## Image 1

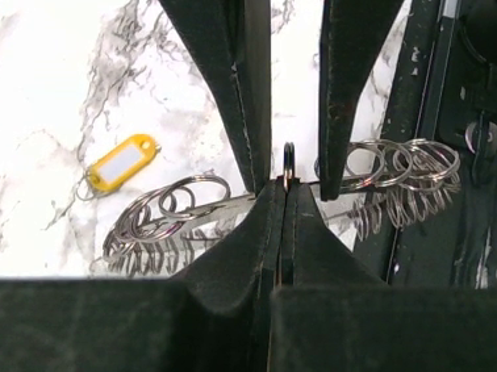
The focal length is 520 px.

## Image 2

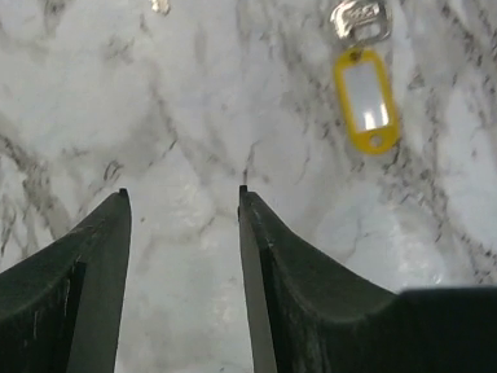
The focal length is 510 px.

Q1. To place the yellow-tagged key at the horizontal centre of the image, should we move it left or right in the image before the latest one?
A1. right

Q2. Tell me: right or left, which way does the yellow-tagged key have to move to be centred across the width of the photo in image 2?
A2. left

